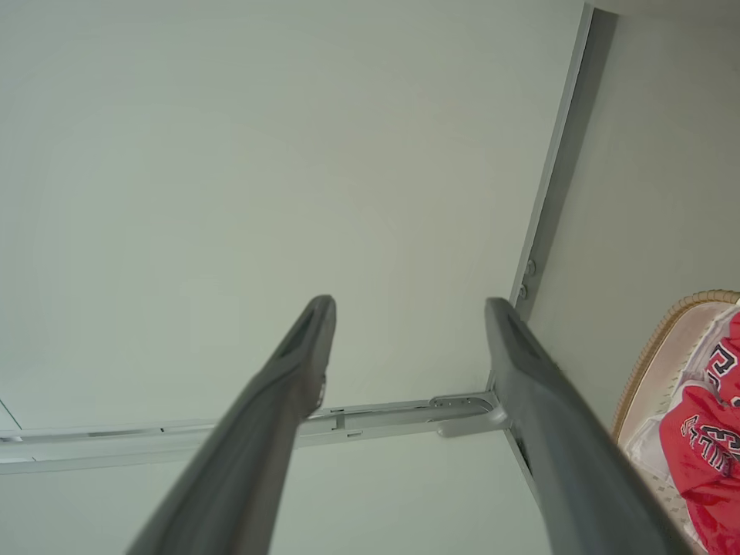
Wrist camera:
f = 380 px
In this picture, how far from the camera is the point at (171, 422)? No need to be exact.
96 cm

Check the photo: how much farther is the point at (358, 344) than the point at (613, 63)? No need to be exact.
29 cm

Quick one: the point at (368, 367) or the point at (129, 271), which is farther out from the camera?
the point at (368, 367)

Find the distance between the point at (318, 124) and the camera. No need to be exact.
63 cm

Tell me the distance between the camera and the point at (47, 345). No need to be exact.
80 cm

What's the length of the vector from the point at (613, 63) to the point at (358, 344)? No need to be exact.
74 cm

